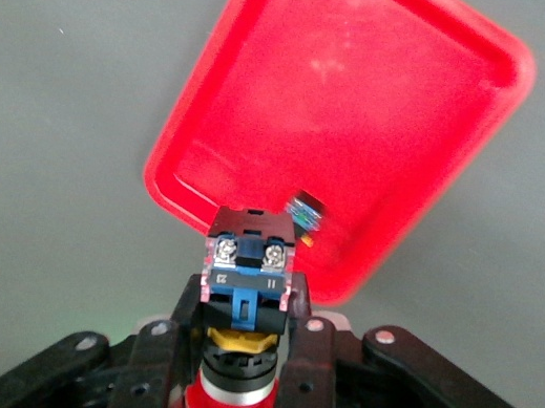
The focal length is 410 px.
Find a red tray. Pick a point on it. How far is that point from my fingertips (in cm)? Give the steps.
Where the fingertips would meet: at (248, 314), depth ≈ 16.4 cm
Red tray: at (347, 83), depth ≈ 40.2 cm
Ahead = object depth − fingertip depth = 40.2 − 16.4 = 23.8 cm
Right of the fingertips ≈ 8.2 cm
Down from the fingertips ≈ -13.9 cm
Straight-line distance = √(ahead² + right² + down²) = √(23.8² + 8.2² + (-13.9)²) = 28.8 cm
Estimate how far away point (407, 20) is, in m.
0.37
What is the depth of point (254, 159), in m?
0.45
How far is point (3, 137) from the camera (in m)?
0.51
